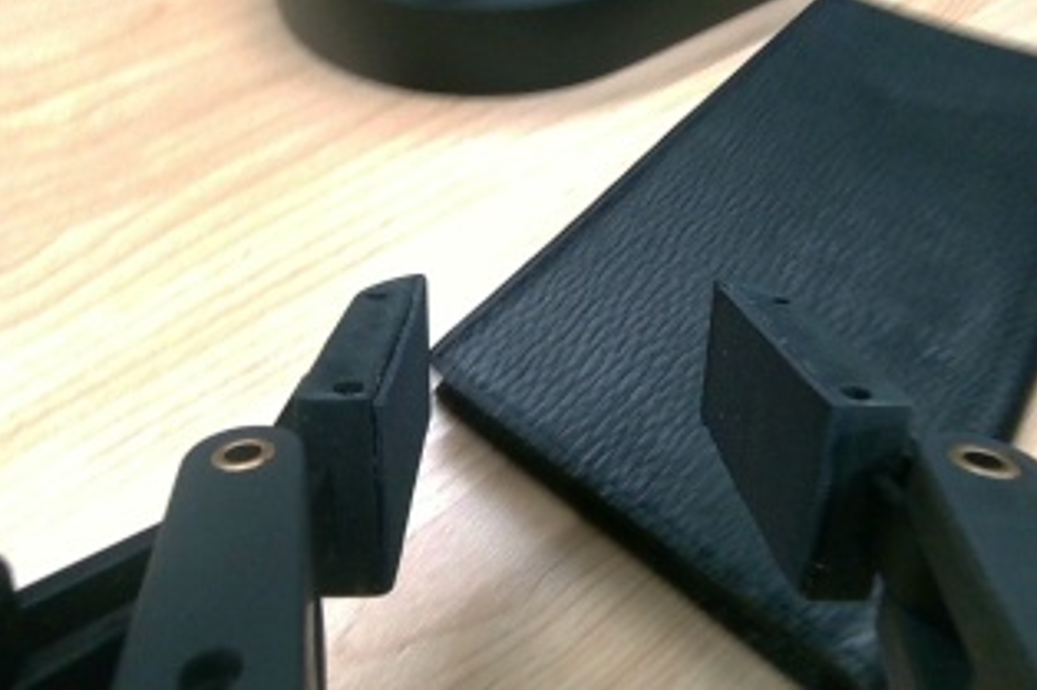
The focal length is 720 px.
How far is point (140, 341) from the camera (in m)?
0.16
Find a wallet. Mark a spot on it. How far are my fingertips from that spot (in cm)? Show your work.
Where the fingertips would meet: at (563, 341), depth ≈ 11.4 cm
Wallet: at (883, 179), depth ≈ 18.1 cm
Forward = object depth - fingertip depth = 18.1 - 11.4 = 6.7 cm
Right of the fingertips ≈ 8.7 cm
Down from the fingertips ≈ -3.7 cm
Distance = sqrt(forward^2 + right^2 + down^2) = sqrt(6.7^2 + 8.7^2 + (-3.7)^2) = 11.6 cm
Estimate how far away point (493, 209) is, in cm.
18.8
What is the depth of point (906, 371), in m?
0.15
